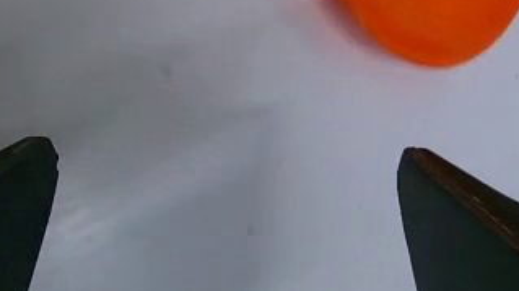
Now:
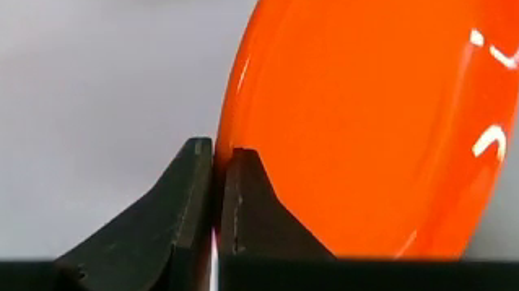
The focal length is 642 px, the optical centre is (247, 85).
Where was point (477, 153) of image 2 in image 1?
moved
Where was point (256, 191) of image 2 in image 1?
on the gripper
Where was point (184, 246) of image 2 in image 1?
on the gripper
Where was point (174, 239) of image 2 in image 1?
on the gripper
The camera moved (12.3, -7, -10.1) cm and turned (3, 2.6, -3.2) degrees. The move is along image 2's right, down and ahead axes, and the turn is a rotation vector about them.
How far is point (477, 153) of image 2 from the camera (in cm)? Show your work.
Match in image 1: it moved, so can't triangulate
Depth by eye ≈ 22.9 cm
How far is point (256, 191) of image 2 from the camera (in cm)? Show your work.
Match in image 1: it moves with the camera, so can't triangulate
Depth by eye ≈ 11.0 cm
